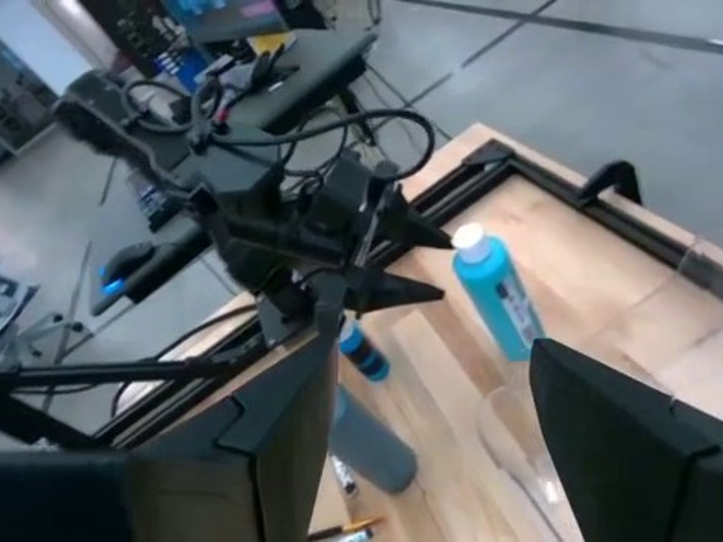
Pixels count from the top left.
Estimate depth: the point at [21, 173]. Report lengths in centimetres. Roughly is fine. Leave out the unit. 542
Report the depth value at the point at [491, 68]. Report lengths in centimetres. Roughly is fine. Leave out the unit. 283
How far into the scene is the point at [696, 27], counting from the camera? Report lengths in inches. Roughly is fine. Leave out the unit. 83
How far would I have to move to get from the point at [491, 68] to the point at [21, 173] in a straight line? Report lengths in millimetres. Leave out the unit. 5110
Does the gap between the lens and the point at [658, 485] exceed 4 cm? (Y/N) Y
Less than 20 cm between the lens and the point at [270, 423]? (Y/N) Y
